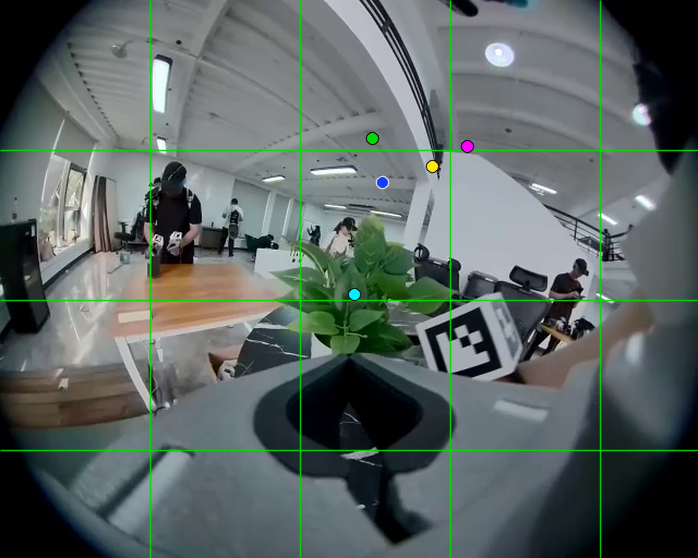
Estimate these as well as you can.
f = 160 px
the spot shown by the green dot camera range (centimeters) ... 209
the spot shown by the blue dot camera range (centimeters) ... 353
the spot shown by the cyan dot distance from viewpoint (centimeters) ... 22
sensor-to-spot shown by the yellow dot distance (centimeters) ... 242
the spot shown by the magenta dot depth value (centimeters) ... 401
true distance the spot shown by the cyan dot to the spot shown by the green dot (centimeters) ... 287
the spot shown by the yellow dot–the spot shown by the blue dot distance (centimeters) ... 134
